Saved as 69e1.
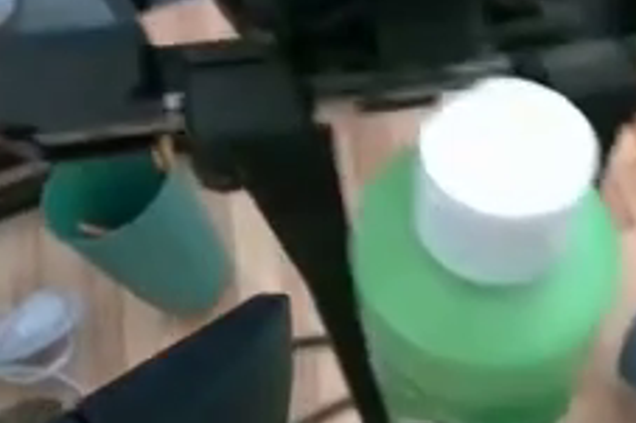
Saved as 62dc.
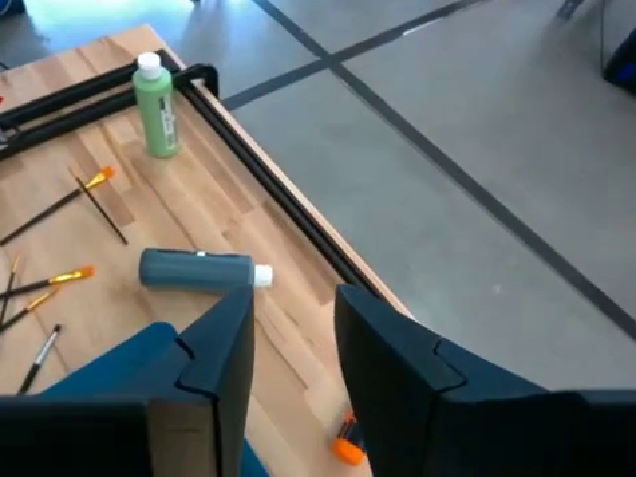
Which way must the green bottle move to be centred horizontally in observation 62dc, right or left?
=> right
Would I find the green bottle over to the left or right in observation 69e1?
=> right
